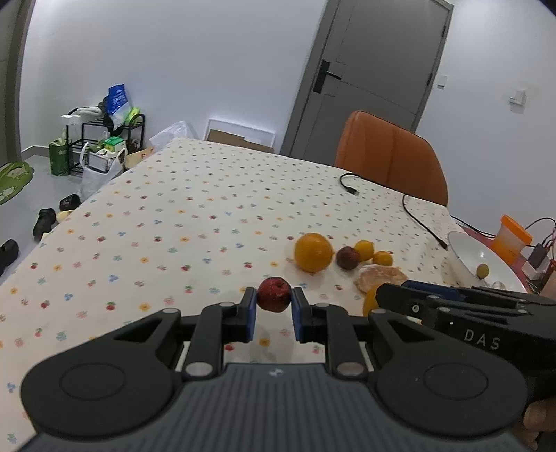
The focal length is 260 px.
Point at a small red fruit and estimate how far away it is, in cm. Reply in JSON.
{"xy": [273, 292], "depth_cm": 14.5}
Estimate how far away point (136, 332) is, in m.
0.076
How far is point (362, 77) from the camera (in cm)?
140.3
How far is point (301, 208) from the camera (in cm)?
35.6
